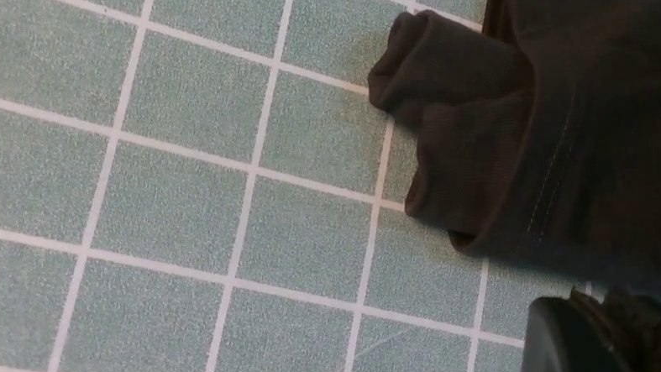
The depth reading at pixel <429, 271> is 28.5 cm.
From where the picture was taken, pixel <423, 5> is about 29.8 cm away.
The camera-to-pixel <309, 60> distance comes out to 27.6 cm.
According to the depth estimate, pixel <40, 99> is 23.8 cm from the camera.
